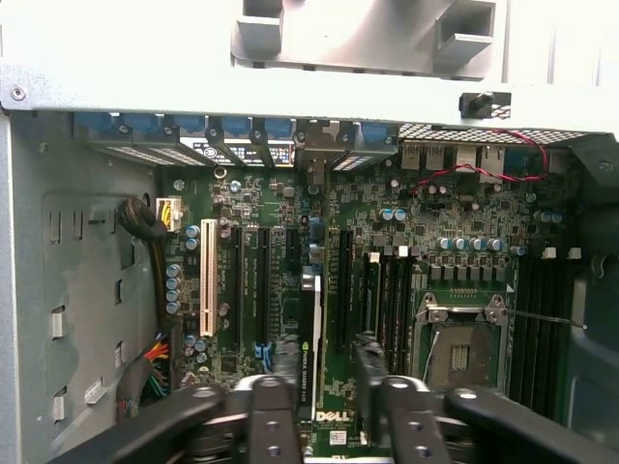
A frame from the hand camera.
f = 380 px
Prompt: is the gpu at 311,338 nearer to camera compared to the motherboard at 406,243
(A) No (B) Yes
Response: B

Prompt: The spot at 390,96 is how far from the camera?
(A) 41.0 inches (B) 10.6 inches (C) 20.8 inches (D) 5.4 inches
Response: D

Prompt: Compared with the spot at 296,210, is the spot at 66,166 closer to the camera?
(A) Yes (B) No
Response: A

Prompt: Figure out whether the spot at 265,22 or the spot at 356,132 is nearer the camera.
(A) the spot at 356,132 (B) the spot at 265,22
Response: A

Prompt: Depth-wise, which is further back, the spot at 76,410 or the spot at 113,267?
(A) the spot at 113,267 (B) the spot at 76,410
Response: A

